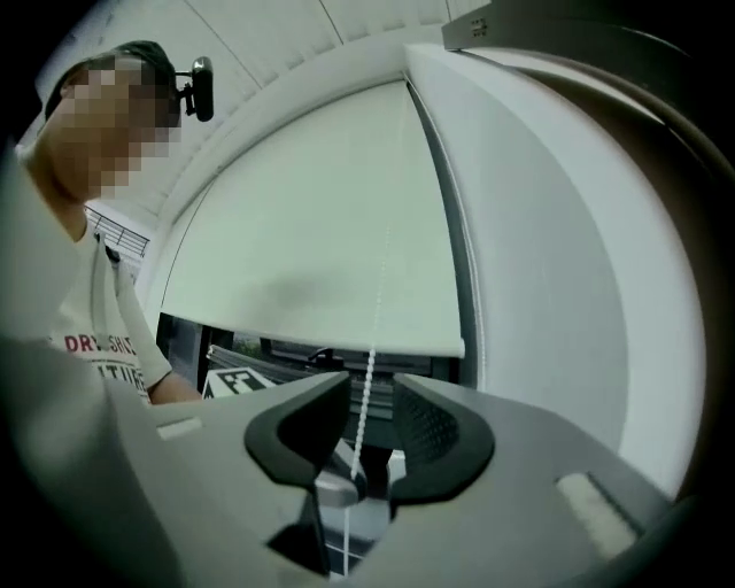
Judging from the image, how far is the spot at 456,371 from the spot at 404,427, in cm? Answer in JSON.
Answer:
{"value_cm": 21.5}
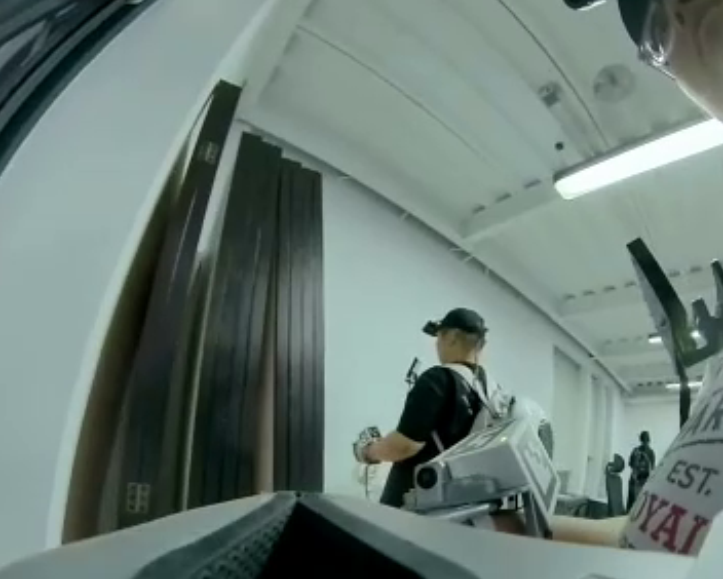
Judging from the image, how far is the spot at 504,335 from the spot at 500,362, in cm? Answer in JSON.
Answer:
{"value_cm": 30.4}
